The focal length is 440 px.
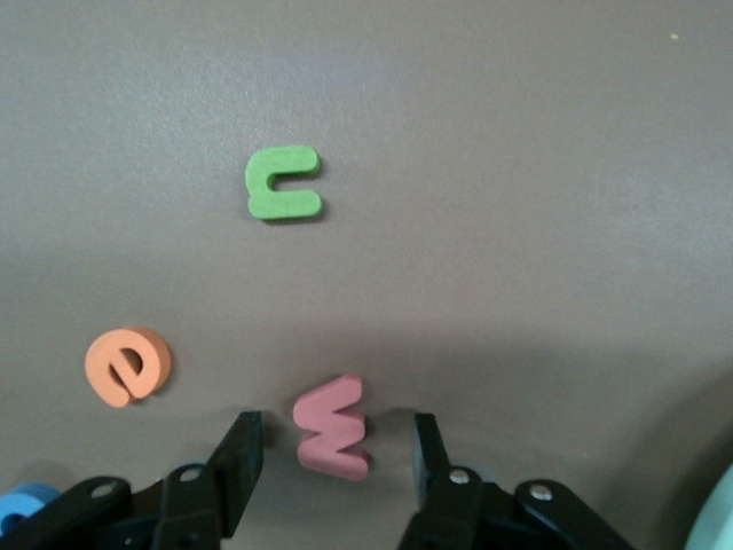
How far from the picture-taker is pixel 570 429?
6.24 inches

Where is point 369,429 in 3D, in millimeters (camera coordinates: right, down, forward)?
(0, 55, 159)

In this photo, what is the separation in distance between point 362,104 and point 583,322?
0.109 m

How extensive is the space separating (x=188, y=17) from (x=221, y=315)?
10.4 centimetres

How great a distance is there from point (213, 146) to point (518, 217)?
0.358 feet

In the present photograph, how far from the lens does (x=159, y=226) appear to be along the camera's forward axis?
0.508 ft

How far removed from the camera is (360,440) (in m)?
0.159

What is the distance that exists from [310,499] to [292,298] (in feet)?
0.241

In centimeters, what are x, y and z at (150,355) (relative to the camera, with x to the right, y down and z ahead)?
(-7.4, 2.7, 14.9)

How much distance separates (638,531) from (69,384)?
0.212 m

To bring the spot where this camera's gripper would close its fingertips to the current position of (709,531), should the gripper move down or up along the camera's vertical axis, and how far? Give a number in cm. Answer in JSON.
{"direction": "down", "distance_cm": 2.0}

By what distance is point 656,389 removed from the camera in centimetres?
15.8

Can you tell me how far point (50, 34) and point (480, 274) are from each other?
17.0 cm

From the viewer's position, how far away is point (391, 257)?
0.156 meters

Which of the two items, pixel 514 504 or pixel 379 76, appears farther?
pixel 379 76

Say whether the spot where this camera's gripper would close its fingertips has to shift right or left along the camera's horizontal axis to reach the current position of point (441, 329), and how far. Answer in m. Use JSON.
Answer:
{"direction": "right", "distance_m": 0.036}

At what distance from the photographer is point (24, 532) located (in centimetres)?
9.6

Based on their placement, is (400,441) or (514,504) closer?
(514,504)

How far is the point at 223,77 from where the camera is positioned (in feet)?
0.500

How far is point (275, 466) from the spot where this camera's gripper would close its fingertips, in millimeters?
25

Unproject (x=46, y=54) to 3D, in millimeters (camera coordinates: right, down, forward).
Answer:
(-112, -77, 152)

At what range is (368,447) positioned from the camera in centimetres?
15.9

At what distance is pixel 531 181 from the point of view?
15.5 centimetres

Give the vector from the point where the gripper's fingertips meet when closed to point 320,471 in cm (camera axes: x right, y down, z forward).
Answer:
(-0.6, 0.8, -0.9)
